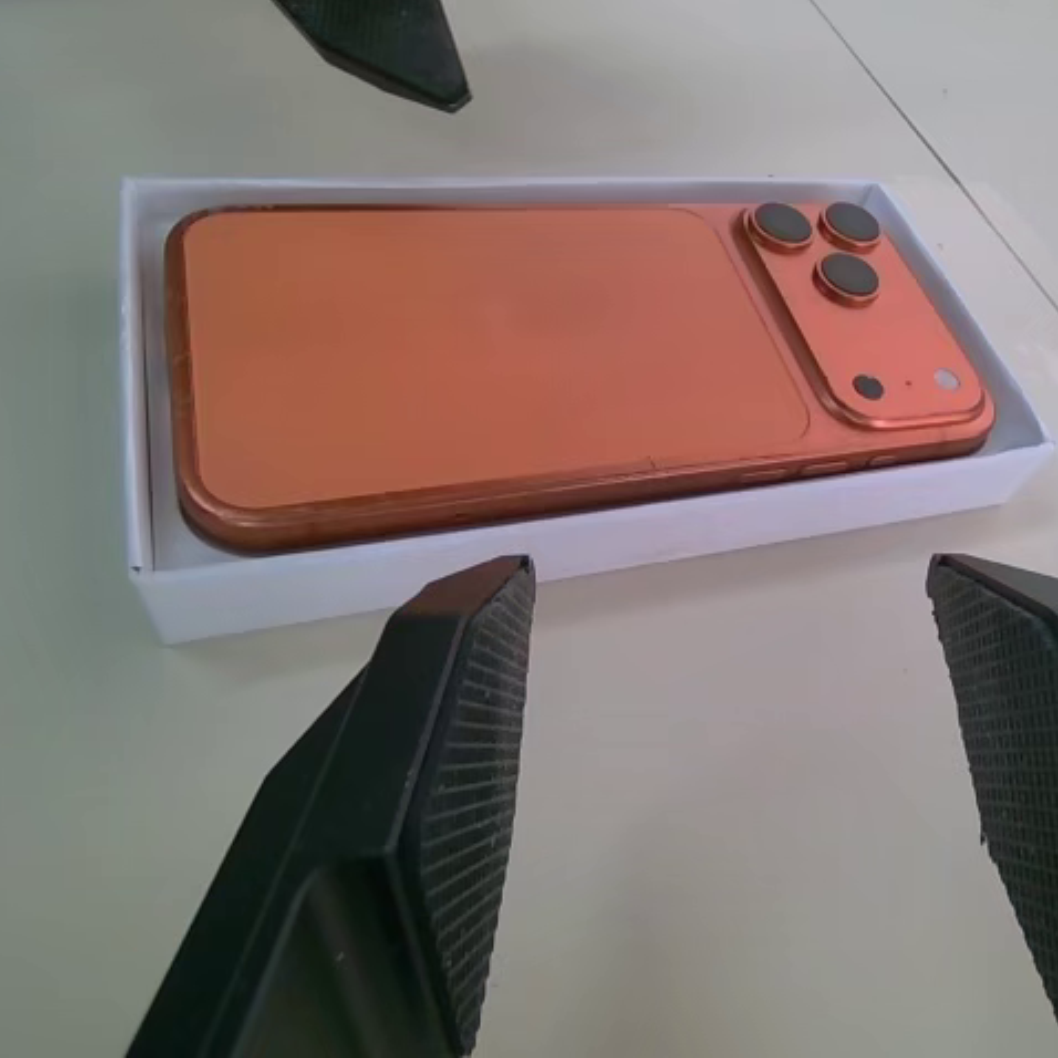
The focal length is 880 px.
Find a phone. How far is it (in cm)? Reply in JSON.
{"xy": [784, 328], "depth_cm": 20.1}
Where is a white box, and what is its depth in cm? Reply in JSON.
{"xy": [204, 592], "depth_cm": 13.9}
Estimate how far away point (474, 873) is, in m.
0.072
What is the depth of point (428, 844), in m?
0.061
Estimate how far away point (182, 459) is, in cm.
14.4
